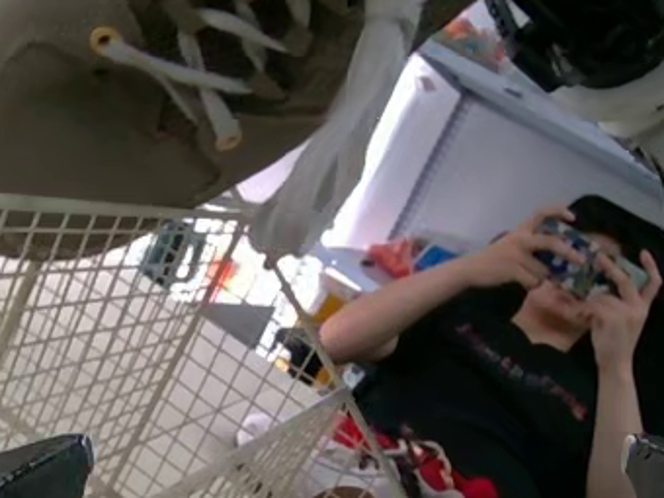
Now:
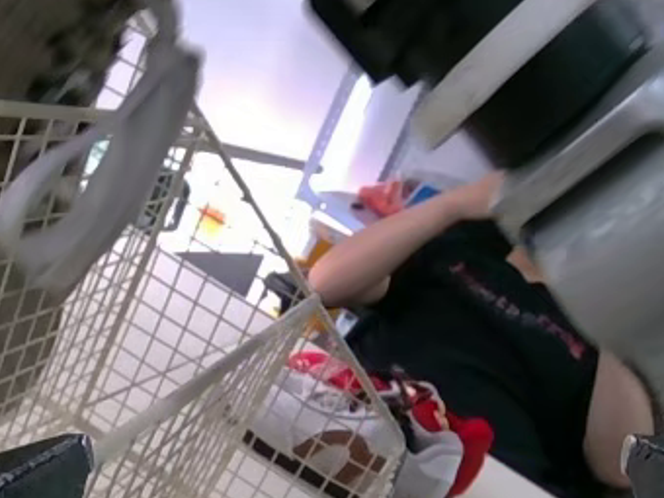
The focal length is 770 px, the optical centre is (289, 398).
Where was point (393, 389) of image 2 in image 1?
[401, 448]
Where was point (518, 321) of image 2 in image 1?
[522, 381]
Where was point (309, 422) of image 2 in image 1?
[321, 478]
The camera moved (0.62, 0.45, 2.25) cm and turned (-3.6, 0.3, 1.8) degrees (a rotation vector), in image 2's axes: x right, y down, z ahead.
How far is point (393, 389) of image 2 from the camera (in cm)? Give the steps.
Same point in image 1: (401, 448)
Lens distortion: small
Corrected for the turn = (401, 448) rotated by (3.6, -0.3, -1.8) degrees = (397, 396)
Parallax in y = 396 - 389 = 7 px, too small to triangulate
Estimated depth ≈ 53.0 cm
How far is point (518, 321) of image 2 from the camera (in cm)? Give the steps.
Same point in image 1: (522, 381)
Lens distortion: small
Corrected for the turn = (522, 381) rotated by (3.6, -0.3, -1.8) degrees = (517, 325)
Parallax in y = 325 - 321 = 4 px, too small to triangulate
Estimated depth ≈ 103.4 cm
